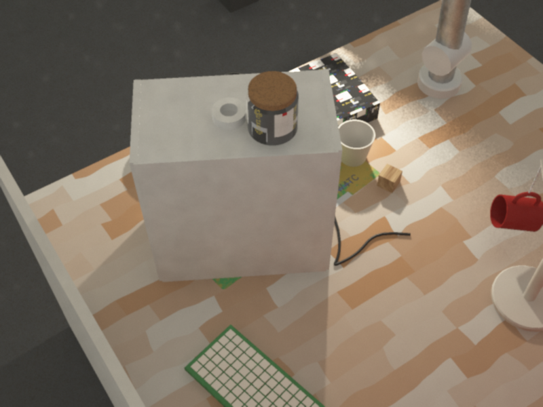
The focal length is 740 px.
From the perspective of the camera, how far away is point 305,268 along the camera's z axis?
1583 millimetres

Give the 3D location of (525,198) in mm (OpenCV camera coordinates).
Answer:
(537, -11, 1558)

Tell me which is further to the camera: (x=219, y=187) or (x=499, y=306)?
(x=499, y=306)

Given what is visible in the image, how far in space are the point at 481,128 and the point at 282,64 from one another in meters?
1.223

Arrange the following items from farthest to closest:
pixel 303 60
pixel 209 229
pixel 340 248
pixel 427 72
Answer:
pixel 303 60
pixel 427 72
pixel 340 248
pixel 209 229

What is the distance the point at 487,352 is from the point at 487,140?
0.574 metres

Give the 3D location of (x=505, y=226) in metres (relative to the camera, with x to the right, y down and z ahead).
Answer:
(0.490, 0.048, 1.545)

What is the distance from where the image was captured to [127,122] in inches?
107.47

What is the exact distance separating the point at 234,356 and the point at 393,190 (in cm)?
55.0

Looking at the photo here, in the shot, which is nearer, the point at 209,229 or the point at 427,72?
the point at 209,229

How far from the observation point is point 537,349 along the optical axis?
1.488 meters

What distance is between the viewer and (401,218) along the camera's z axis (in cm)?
168.0

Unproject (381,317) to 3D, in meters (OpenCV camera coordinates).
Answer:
(0.229, 0.236, 1.533)

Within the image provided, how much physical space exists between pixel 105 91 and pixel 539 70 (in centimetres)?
160.4

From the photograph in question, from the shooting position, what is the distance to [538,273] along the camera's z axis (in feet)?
4.786

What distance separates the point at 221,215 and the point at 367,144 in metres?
0.515

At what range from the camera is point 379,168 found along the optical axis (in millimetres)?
1767

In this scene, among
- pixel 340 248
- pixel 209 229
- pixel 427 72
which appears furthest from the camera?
pixel 427 72

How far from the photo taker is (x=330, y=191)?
1367 millimetres

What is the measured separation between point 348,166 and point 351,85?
22.4cm

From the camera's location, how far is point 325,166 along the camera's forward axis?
4.285 feet

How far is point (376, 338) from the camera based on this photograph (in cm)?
150.5

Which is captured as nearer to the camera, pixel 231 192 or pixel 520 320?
pixel 231 192
